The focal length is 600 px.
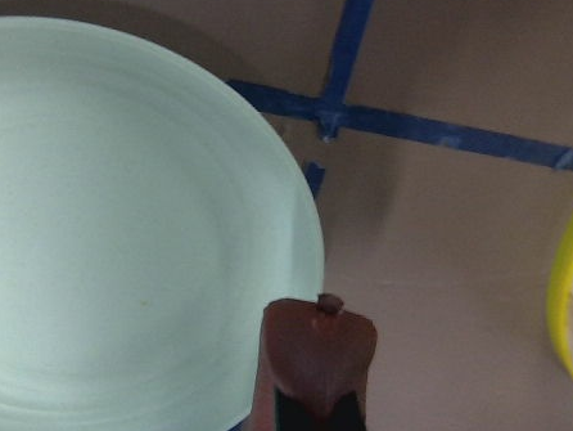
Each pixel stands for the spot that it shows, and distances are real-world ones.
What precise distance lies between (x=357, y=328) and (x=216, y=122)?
0.090m

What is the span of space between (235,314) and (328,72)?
0.348 feet

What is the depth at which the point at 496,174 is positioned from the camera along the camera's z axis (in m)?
0.254

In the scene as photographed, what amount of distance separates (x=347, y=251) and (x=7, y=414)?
16.5cm

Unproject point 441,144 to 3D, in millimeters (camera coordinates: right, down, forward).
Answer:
(63, -29, 243)

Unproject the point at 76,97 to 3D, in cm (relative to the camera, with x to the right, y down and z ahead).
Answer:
(-7.3, -4.1, 20.5)

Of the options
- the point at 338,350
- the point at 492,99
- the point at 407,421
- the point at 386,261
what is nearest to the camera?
the point at 338,350

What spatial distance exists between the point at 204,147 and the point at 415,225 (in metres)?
0.100

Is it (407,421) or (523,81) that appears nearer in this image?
(523,81)

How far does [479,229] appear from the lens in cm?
26.7

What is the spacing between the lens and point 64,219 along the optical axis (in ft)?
0.738

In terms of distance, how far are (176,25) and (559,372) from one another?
0.261m

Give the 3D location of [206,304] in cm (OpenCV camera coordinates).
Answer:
(-3.4, 3.7, 25.1)

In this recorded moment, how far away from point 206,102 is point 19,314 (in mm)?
120

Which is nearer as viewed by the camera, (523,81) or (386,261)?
(523,81)

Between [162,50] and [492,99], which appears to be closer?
[162,50]

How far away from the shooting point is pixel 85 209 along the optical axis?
0.738 feet

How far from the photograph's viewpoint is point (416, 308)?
0.283m

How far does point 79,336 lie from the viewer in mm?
250

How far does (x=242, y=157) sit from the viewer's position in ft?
0.713

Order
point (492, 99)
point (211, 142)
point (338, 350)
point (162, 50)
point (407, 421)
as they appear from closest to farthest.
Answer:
point (338, 350) < point (162, 50) < point (211, 142) < point (492, 99) < point (407, 421)

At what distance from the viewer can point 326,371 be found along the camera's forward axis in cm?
15.4

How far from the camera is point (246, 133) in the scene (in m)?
0.206
